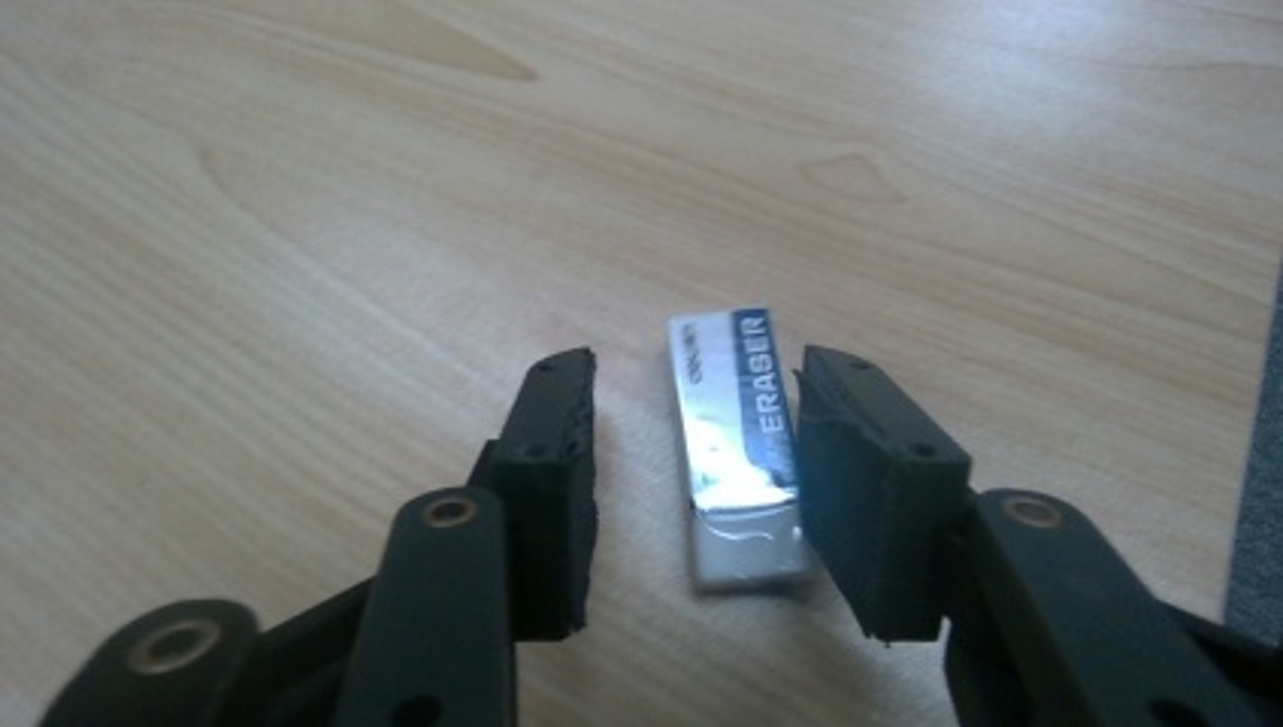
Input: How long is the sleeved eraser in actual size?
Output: About 4.3 cm.
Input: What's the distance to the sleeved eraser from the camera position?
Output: Estimated at 9.2 cm.
